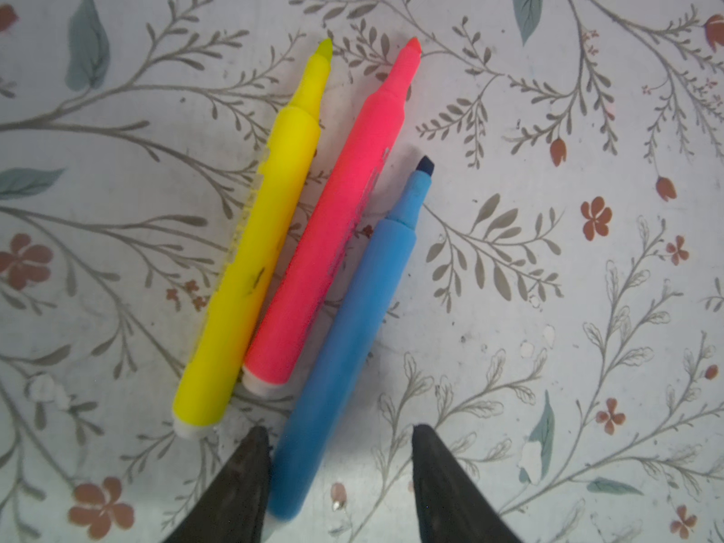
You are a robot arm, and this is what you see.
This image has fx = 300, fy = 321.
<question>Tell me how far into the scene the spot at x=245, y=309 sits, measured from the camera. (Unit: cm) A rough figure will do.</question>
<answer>9 cm or so.</answer>
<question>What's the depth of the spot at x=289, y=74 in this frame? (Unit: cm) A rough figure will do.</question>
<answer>Estimated at 10 cm.</answer>
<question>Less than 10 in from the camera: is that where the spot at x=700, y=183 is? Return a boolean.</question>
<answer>True</answer>
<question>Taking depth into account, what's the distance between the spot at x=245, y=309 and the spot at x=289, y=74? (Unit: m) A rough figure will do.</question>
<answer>Estimated: 0.08 m.</answer>
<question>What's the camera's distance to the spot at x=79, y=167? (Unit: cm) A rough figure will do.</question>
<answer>Around 9 cm.</answer>
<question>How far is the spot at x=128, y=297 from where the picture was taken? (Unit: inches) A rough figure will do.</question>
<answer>Somewhere near 4 in.</answer>
